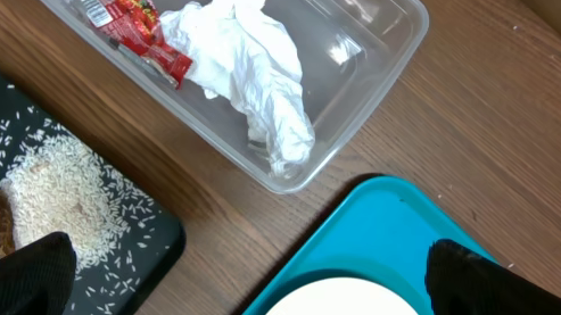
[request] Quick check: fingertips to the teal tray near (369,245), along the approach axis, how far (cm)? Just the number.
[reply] 20.9
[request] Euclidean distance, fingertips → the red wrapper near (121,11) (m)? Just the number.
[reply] 0.314
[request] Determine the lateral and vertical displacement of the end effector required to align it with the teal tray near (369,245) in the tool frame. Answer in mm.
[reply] 117 to the right, 201 down
